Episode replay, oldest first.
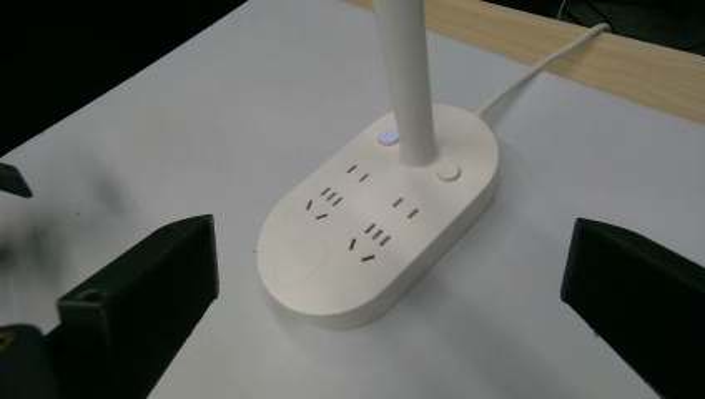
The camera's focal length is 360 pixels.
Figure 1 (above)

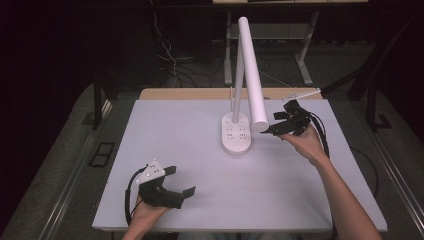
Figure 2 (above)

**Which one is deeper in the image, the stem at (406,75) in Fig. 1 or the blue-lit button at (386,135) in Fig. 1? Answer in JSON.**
{"result": "blue-lit button"}

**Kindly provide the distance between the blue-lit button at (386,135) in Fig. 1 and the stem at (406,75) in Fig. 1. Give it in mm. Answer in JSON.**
{"result_mm": 75}

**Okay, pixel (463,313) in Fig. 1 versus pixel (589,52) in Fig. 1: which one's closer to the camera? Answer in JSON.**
{"result": "pixel (463,313) in Fig. 1"}

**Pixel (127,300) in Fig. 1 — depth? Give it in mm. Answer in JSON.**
{"result_mm": 61}

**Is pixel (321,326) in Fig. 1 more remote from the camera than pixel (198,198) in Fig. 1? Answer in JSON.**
{"result": false}

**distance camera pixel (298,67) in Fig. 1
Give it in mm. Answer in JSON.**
{"result_mm": 384}

